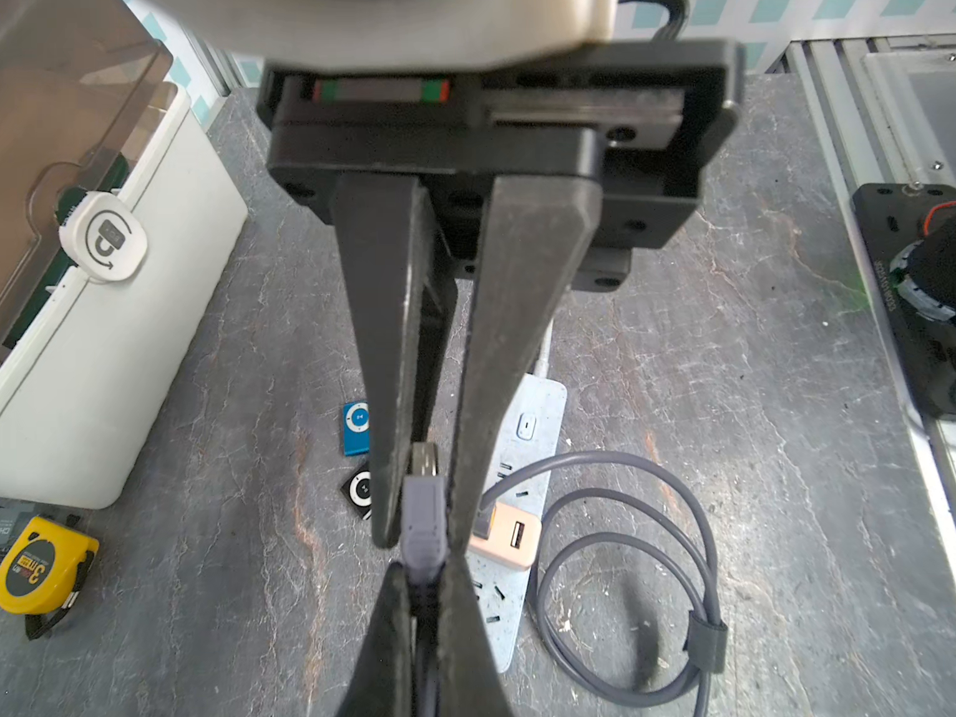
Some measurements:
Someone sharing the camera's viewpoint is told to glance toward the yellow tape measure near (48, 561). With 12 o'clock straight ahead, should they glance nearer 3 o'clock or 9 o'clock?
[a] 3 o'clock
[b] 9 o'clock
b
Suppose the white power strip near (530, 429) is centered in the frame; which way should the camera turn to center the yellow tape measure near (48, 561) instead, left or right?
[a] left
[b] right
a
